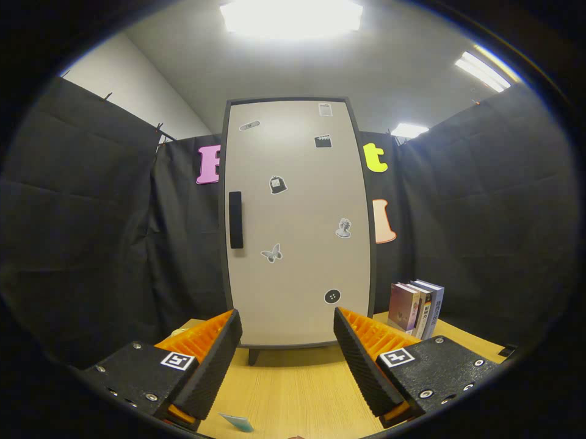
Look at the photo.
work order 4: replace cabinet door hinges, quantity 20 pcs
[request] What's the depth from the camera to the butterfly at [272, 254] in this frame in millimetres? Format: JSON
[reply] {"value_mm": 416}
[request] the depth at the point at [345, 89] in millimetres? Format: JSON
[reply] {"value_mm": 1752}
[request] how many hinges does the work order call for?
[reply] it calls for 20 pcs.
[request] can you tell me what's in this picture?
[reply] a gripper with orange-padded jaws faces a pale door-like panel with a dark handle and several stickers, with black curtains, colourful letters and some books around it.
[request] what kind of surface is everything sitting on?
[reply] a light wooden tabletop
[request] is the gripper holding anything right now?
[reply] no, its jaws are open and there's nothing between them.
